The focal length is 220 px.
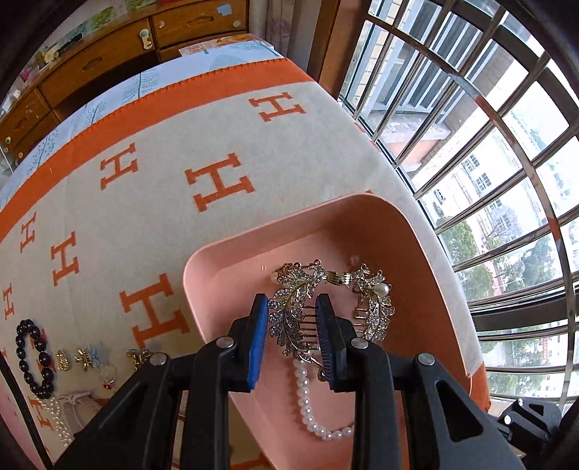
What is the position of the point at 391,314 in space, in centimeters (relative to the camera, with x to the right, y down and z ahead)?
(6.6, 4.4, 12.6)

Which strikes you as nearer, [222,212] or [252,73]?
[222,212]

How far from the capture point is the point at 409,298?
5.20 inches

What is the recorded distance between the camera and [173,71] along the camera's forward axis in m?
0.221

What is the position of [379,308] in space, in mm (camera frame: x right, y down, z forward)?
(57, 40, 127)

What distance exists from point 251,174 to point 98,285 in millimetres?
159

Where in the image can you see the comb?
(328, 304)

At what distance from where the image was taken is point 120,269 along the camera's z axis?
0.447ft

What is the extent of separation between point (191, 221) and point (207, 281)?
53 millimetres

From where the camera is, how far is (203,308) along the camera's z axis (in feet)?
0.362

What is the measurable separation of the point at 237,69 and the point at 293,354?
0.325m

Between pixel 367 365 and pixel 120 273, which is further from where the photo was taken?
pixel 120 273

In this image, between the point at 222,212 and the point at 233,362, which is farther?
the point at 222,212

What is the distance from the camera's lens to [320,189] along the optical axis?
0.569 ft

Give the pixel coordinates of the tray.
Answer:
(427, 260)

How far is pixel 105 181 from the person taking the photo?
15.6 centimetres

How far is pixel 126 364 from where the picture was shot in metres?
0.115

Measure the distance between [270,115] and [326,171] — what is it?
8.6 cm

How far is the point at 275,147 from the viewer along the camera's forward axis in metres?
0.182
